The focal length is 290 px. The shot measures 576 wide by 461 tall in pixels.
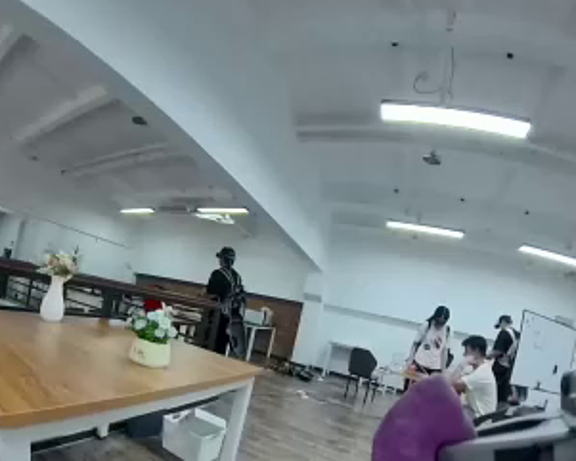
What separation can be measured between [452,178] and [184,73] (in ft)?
11.988

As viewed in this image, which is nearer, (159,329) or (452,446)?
(452,446)

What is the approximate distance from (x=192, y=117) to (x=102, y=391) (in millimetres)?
2095

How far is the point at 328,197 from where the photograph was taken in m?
5.321

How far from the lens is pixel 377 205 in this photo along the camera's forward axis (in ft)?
17.100

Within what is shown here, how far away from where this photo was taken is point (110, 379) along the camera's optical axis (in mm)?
549

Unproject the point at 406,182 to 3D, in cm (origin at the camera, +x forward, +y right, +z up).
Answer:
(450.2, 180.6, 78.5)

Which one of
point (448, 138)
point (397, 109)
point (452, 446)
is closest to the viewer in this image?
point (452, 446)

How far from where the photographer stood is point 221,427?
137.8 cm

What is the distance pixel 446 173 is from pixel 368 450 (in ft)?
11.982

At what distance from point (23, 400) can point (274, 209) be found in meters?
3.302

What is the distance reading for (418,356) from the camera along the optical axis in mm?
2970

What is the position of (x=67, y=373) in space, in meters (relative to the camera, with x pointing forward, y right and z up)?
(0.496, -0.514, -0.303)

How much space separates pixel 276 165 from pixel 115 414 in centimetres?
331.4

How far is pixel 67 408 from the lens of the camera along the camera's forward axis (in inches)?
14.25

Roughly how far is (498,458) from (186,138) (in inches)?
94.28

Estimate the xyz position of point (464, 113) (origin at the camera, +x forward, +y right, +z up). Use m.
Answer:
(2.188, 1.363, 0.976)

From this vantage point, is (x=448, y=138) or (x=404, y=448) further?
(x=448, y=138)

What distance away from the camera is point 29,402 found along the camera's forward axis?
0.319 m

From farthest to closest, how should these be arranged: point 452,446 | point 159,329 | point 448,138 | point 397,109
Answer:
point 448,138
point 397,109
point 159,329
point 452,446

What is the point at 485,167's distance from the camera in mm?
3562

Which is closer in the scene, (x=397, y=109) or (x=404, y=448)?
(x=404, y=448)

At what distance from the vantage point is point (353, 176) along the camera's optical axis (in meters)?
4.692
